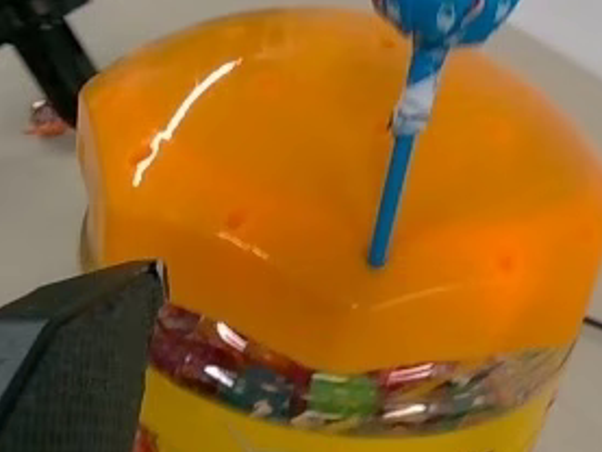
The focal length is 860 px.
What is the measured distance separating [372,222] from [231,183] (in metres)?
0.029

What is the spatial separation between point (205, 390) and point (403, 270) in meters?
0.048

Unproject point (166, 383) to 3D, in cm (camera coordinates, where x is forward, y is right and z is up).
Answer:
(17.9, -2.7, -3.2)

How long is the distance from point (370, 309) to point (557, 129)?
76 millimetres

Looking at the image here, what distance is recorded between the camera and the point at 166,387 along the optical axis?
180 mm

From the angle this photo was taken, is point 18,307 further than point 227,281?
No

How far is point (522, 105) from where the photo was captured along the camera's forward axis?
0.202 m

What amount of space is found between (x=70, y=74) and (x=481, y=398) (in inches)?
12.73

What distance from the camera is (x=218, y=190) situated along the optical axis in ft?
0.548

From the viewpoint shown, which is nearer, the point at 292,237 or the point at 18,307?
the point at 18,307

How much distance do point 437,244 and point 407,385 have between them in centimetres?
3.0

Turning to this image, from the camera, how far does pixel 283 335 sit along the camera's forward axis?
0.534 ft

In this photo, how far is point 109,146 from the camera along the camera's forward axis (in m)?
0.180

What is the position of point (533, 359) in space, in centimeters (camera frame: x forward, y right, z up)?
(18.3, 5.1, -2.9)

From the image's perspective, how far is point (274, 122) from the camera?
0.179 metres

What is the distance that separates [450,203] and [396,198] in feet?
0.062

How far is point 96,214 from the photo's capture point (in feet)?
0.611

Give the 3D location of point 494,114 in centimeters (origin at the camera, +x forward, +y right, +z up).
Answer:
(19.6, 4.5, 2.6)

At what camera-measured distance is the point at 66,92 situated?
447mm

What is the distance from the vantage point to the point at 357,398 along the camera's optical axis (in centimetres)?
17.0
